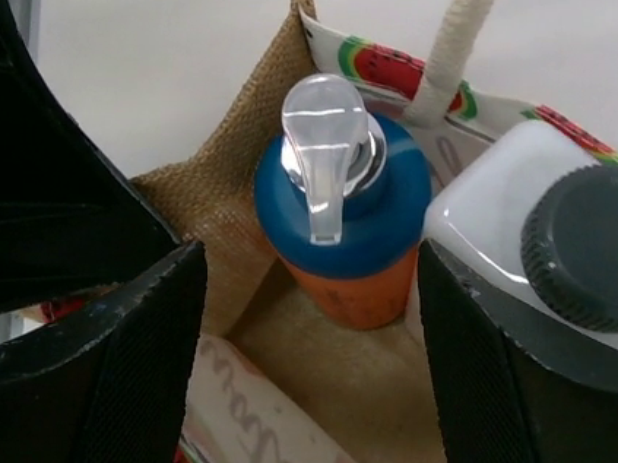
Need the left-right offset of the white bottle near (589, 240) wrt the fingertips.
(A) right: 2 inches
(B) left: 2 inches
A
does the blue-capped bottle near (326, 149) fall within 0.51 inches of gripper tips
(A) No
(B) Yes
A
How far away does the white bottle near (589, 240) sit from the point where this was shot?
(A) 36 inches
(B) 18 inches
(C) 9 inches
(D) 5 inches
D
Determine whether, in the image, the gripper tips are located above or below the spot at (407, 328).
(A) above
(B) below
A
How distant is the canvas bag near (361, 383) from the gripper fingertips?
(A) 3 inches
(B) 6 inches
B
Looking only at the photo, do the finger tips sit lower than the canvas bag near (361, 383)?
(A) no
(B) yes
A
